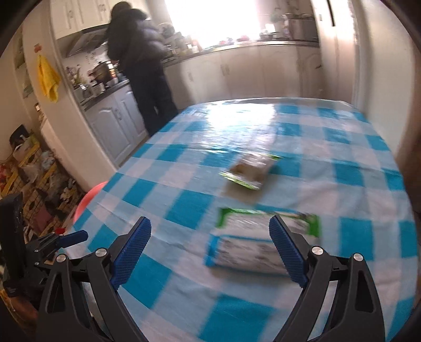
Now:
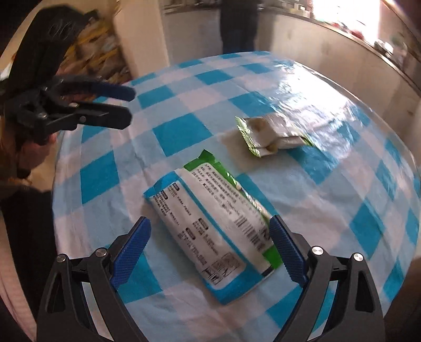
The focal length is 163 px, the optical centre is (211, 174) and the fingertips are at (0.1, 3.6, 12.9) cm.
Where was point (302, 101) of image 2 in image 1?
[247, 132]
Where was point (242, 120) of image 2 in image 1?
[226, 172]
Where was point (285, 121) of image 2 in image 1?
[253, 154]
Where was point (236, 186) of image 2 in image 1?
[262, 214]
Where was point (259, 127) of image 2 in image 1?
[241, 171]
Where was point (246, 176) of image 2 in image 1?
[260, 205]
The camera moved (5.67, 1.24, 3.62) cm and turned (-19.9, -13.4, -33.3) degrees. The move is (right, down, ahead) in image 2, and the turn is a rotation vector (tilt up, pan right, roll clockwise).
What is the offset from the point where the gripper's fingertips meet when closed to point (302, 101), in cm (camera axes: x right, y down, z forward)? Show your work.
Match in image 1: (247, 132)
Lens distortion: too large to triangulate
Depth by eye ≈ 21.8 cm
Right of the camera ≈ 14.9 cm
Down from the camera ≈ -12.1 cm
From the fingertips = (right, down, depth) - fingertips = (14.9, -12.1, 21.8) - (0.1, 3.6, 12.9) = (14.8, -15.7, 8.9) cm
Between the fingers? no
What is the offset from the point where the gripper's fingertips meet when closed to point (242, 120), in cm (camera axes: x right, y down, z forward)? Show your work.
Match in image 1: (226, 172)
Lens distortion: small
Without the rotation = (226, 172) rotated by (19.9, 13.4, 33.3) degrees = (282, 136)
Disparity in x = 282 - 242 = 40 px
Pixels from centre = 282 - 211 = 71 px
Depth = (focal length * move right - pixels from centre * move ahead) / disparity = (163 * 5.67 - 71 * 3.62) / 40 = (924.21 - 257.02) / 40 = 667.19 / 40 = 16.7 cm
Right of the camera ≈ 3.4 cm
Down from the camera ≈ -5.9 cm
From the fingertips = (right, down, depth) - fingertips = (3.4, -5.9, 16.7) - (0.1, 3.6, 12.9) = (3.3, -9.5, 3.8) cm
Between the fingers? no
